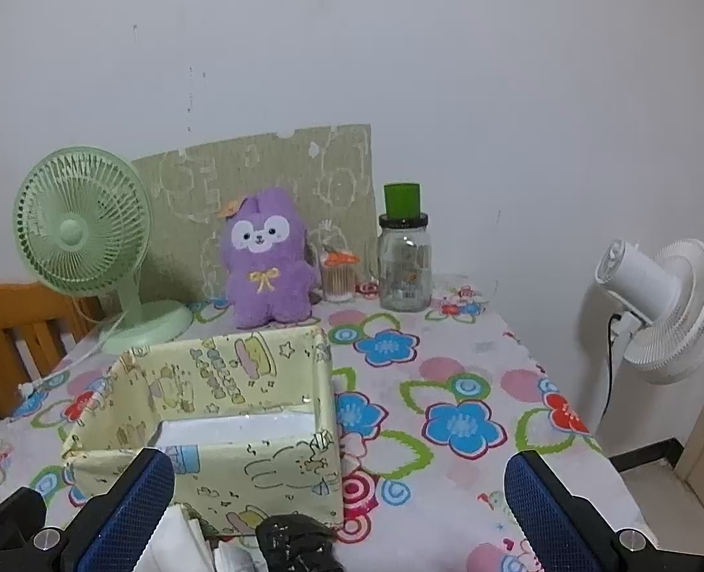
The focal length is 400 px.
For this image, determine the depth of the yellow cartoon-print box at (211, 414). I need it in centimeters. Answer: 36.8 cm.
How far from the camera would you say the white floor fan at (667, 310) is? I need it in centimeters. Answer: 55.1 cm.
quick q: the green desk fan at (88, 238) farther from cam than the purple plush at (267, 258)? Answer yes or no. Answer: No.
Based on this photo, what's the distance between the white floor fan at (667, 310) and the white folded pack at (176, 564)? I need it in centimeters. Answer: 77.8 cm.
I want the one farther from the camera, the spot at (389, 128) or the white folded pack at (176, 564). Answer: The spot at (389, 128).
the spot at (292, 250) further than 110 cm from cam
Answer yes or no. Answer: No.
